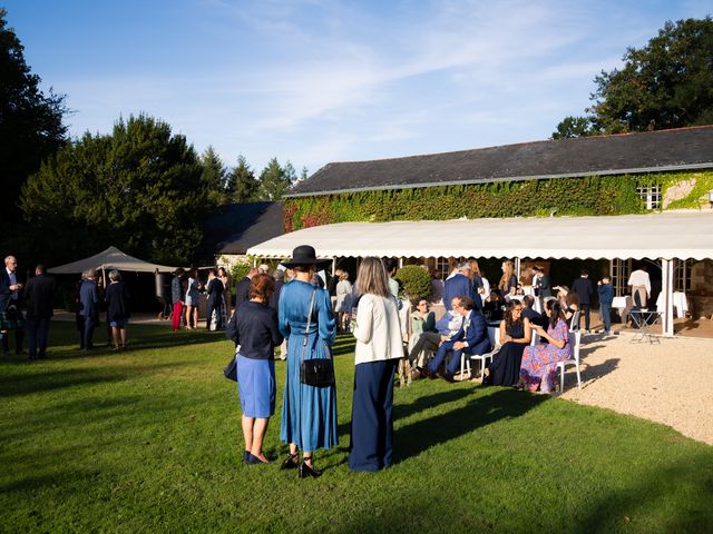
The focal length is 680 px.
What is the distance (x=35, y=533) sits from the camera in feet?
12.8

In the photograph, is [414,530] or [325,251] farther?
[325,251]

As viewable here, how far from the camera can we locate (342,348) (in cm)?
1201

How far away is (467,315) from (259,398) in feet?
15.1

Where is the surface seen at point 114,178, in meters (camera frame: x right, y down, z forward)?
(-9.08, -3.32, 25.48)

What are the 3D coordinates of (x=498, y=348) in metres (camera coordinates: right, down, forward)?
(1.98, 1.14, 9.46)

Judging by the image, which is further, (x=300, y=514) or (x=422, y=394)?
(x=422, y=394)

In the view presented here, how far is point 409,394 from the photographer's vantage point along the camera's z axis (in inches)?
313

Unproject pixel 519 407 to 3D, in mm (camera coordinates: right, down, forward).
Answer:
(1755, 1516, 7312)

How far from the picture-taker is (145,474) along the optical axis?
16.3 ft

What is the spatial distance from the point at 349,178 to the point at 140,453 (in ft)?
67.8

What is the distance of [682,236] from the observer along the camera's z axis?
1450 cm

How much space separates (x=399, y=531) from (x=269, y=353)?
167 centimetres

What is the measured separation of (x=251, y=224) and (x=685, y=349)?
21946 millimetres

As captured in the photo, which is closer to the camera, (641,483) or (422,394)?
(641,483)

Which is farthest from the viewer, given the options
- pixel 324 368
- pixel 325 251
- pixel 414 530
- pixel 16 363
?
pixel 325 251

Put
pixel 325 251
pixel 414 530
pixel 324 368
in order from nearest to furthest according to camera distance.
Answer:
pixel 414 530
pixel 324 368
pixel 325 251

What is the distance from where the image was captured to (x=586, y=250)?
1467cm

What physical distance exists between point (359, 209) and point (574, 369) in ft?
50.0

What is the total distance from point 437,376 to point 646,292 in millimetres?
9346

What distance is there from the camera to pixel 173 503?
173 inches

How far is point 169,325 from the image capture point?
17109 millimetres

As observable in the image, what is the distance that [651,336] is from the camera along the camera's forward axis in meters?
13.9
